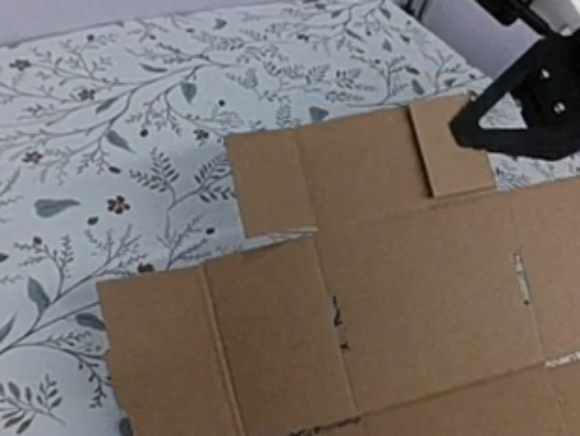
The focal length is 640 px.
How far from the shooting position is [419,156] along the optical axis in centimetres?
34.4

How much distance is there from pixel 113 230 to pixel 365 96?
12.07 inches

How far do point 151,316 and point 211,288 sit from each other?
1.45 inches

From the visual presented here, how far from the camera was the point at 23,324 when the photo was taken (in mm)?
360

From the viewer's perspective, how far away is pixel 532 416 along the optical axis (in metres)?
0.31

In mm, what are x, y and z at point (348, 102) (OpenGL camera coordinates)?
(55, 112, -613)

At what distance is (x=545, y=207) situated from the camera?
0.34 meters

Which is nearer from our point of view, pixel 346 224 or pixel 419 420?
pixel 419 420

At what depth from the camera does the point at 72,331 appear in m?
0.36

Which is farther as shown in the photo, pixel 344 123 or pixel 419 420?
pixel 344 123

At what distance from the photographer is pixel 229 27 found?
2.153 ft

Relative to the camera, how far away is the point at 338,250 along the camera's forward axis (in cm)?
33.8

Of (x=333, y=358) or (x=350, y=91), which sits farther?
(x=350, y=91)

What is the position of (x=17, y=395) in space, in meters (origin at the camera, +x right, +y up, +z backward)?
(-0.154, -0.095, -0.328)

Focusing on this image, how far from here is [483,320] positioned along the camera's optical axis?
1.079 feet

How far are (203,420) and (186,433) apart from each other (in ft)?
0.04

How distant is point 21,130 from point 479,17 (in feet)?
1.97

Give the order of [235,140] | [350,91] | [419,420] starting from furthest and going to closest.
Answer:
[350,91] → [235,140] → [419,420]

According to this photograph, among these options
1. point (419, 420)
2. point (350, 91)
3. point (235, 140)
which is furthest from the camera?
point (350, 91)

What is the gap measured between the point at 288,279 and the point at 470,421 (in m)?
0.12

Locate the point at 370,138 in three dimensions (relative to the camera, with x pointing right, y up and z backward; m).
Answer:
(0.044, 0.044, -0.346)

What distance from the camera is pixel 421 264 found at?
1.101 ft

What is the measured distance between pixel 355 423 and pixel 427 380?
0.144 ft
